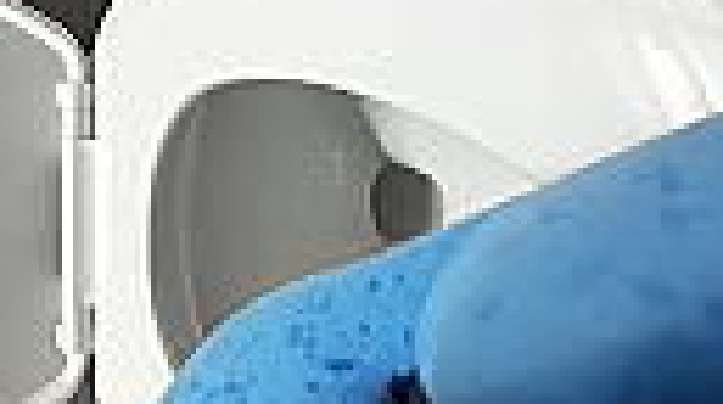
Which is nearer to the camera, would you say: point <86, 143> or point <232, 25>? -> point <232, 25>
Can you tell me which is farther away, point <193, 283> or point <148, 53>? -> point <193, 283>
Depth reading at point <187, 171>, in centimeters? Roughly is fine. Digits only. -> 37
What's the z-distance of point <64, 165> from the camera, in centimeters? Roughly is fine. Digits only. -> 37
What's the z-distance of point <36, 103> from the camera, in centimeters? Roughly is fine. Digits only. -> 36
